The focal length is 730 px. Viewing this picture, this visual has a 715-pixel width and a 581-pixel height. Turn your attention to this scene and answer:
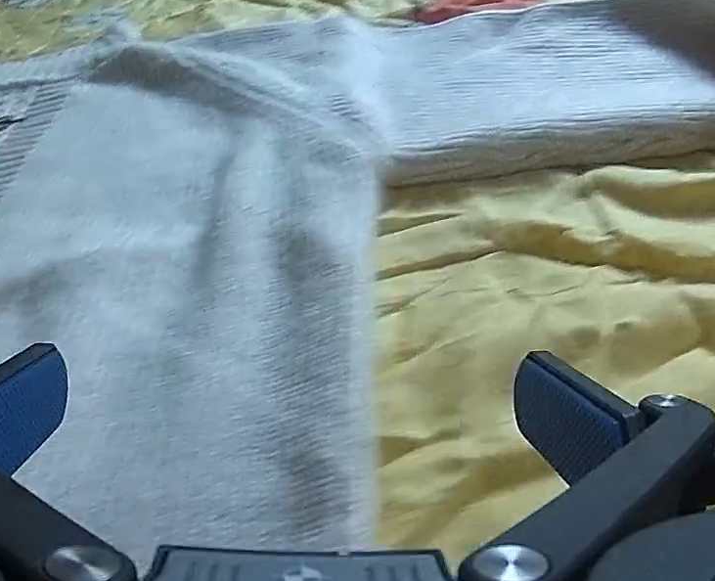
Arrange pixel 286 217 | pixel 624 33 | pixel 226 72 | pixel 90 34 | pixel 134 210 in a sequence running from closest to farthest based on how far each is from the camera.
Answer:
pixel 286 217 → pixel 134 210 → pixel 624 33 → pixel 226 72 → pixel 90 34

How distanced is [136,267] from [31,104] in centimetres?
23.7

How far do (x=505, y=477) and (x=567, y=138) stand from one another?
163 millimetres

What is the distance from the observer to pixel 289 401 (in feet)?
0.671

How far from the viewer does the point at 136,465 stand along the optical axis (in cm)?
19.9

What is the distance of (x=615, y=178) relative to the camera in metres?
0.274

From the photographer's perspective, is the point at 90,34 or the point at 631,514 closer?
the point at 631,514

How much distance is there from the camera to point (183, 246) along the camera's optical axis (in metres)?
0.283

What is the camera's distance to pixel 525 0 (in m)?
0.450

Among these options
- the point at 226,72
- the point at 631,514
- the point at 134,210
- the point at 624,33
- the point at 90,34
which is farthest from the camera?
the point at 90,34

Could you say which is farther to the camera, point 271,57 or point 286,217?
point 271,57

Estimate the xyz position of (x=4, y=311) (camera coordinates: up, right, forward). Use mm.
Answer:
(-12, -139, 265)

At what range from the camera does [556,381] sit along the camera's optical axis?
121mm

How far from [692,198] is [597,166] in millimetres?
48

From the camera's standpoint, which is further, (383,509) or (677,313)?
(677,313)

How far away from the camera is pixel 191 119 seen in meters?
0.379

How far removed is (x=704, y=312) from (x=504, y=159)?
118 millimetres

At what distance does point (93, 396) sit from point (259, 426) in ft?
0.203

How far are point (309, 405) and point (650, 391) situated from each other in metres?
0.096

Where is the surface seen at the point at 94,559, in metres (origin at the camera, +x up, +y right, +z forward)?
(-0.025, -0.023, 0.060)

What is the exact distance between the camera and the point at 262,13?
1.697ft

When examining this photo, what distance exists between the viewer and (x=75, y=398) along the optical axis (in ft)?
0.736

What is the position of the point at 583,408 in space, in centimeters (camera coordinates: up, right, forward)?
(-1.9, 3.5, 11.0)
